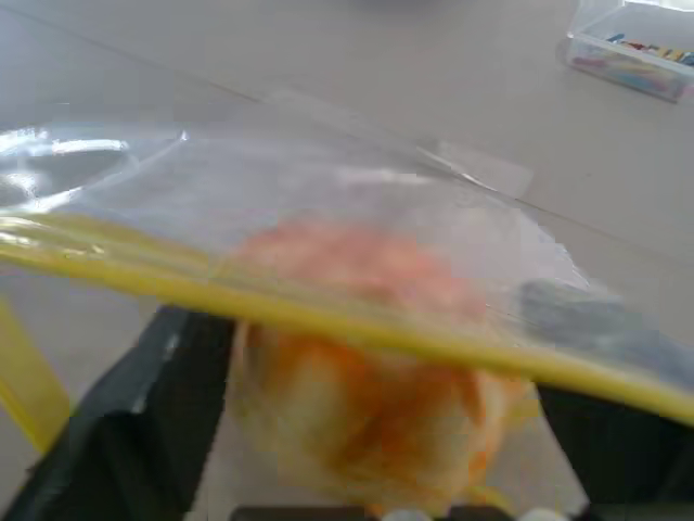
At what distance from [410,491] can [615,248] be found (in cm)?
17.5

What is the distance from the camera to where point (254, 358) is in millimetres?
87

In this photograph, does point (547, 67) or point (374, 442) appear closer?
point (374, 442)

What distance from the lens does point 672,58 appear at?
0.328 m

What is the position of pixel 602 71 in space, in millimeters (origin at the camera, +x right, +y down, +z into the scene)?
(202, -150, 327)

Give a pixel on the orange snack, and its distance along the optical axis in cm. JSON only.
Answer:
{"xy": [369, 359], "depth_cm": 7.8}

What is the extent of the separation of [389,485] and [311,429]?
19 mm

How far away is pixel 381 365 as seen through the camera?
0.256 ft

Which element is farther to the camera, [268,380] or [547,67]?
[547,67]

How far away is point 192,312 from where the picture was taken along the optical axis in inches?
2.82

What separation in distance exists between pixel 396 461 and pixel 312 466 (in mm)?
17

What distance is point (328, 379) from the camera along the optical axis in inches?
3.13

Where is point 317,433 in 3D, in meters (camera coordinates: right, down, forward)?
(-0.005, 0.033, 0.082)

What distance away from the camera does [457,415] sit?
81 mm

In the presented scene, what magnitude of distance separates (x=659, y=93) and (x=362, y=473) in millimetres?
363

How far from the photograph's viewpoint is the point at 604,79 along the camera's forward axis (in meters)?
0.328

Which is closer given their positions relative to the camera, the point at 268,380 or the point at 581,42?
the point at 268,380

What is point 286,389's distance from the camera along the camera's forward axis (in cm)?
8.3
